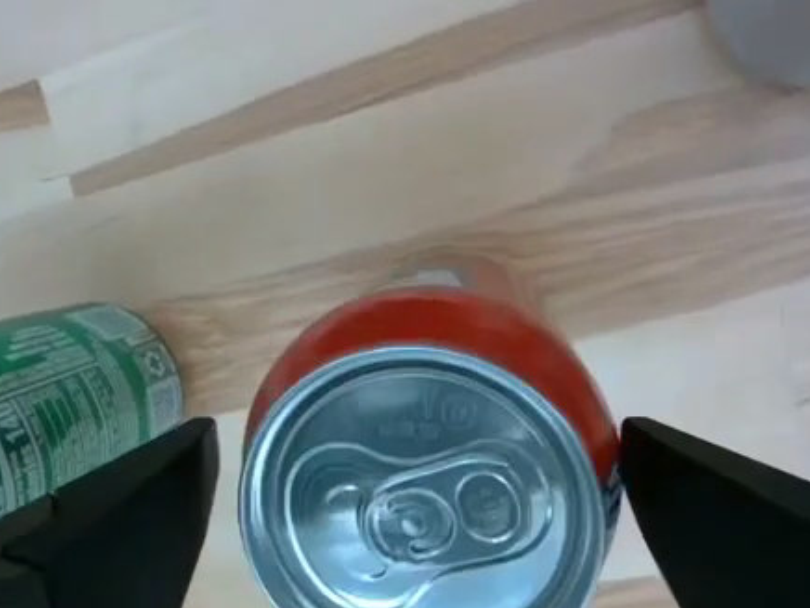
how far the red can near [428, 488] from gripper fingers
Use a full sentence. From the fingertips, the distance to the red can near [428, 488] comes to 1 in.
